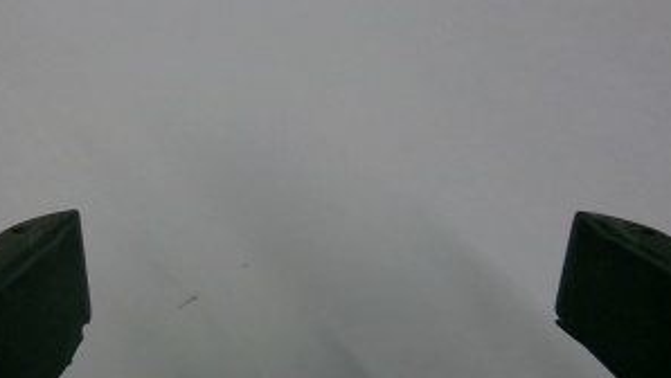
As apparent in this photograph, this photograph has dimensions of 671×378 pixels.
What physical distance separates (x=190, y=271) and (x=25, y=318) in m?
0.080

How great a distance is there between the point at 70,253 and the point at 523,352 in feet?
0.424

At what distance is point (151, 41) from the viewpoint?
0.188 metres

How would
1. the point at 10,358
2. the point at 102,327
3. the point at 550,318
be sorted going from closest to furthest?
the point at 10,358
the point at 102,327
the point at 550,318

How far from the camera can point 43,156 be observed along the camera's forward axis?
153 millimetres

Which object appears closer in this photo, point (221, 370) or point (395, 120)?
point (221, 370)

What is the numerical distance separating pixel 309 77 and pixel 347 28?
3.5 cm

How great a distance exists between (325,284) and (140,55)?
114 millimetres

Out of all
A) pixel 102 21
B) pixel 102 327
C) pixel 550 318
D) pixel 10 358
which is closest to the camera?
pixel 10 358

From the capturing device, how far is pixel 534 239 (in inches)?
6.78

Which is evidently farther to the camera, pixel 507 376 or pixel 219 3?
pixel 219 3

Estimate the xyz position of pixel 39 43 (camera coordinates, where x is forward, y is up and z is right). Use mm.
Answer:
(177, 56, -114)

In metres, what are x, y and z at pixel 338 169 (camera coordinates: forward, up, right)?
(0.172, 0.007, 0.001)

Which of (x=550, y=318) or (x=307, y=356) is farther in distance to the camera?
(x=550, y=318)

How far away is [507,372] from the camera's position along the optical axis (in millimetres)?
146

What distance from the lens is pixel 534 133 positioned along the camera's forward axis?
198 millimetres

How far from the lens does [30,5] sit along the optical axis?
0.186 metres

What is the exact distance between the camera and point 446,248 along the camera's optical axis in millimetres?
164

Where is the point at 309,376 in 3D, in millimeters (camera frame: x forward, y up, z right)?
(134, -52, -7)

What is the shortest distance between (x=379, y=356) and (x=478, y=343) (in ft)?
0.101

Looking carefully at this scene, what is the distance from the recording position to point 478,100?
0.202m

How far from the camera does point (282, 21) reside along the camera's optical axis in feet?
0.679

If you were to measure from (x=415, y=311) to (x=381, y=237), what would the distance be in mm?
26
